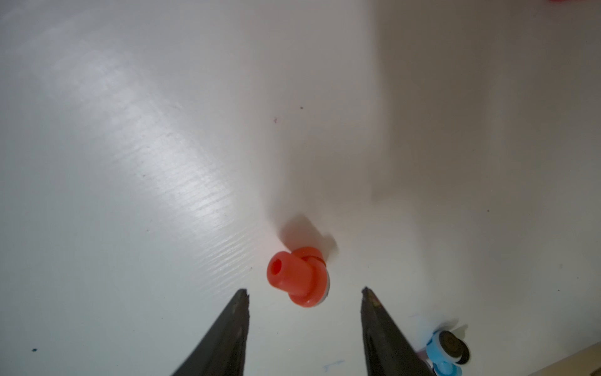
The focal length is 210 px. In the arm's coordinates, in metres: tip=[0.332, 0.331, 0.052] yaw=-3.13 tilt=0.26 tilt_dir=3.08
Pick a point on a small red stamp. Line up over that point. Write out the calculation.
Small red stamp: pixel (297, 276)
Where the gripper would land: (296, 266)
Gap right in the picture ≈ -0.001 m
Gap up in the picture ≈ -0.005 m
Picture right, in the arm's axes = (cos(yaw), sin(yaw)) = (cos(-3.13), sin(-3.13)) = (-1.000, -0.012)
Picture up, in the arm's axes = (-sin(yaw), cos(yaw)) = (0.012, -1.000)
Move = gap right * picture right + gap up * picture up = -0.001 * (-1.000, -0.012) + (-0.005) * (0.012, -1.000) = (0.001, 0.005) m
Target = tip + move = (0.332, 0.331) + (0.001, 0.005) = (0.333, 0.336) m
Length of the move = sqrt(0.001^2 + 0.005^2) = 0.005 m
Lined up before the move (within 0.02 m)? 0.005 < 0.02, so yes
